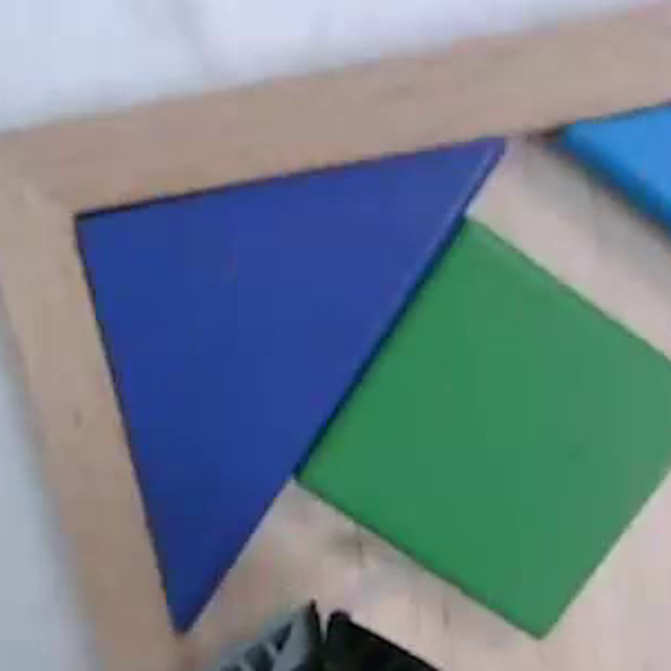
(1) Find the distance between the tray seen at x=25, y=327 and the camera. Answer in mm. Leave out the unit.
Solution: 112
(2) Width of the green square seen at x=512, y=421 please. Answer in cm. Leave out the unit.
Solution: 3.6
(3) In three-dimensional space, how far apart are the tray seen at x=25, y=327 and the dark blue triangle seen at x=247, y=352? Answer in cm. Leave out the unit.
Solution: 2.5
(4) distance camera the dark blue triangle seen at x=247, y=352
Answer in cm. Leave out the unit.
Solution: 11.3
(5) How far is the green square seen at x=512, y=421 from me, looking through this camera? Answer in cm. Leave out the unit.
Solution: 11.6
